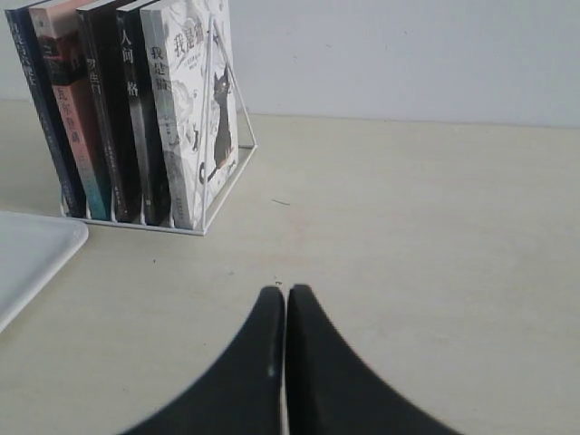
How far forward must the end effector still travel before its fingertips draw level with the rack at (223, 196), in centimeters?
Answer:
approximately 37.5 cm
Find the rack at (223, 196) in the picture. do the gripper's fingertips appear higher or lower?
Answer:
lower
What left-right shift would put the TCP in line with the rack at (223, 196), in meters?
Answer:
left by 0.069 m
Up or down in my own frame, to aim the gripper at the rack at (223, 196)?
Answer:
down
